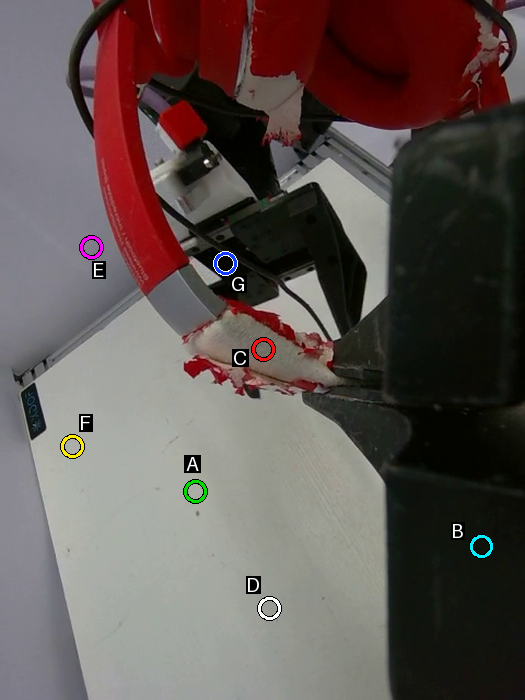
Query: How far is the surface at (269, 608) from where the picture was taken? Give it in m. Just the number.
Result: 0.480
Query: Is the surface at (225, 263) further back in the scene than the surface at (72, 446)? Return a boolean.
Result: False
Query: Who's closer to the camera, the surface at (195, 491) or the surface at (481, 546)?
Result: surface at (481, 546)
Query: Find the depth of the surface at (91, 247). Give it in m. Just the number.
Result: 0.729
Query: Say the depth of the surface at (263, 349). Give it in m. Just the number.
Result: 0.108
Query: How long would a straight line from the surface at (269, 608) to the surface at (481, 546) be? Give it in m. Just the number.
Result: 0.524
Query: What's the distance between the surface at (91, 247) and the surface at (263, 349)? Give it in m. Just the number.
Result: 0.713
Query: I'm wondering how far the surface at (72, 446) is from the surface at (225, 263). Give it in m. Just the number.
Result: 0.503
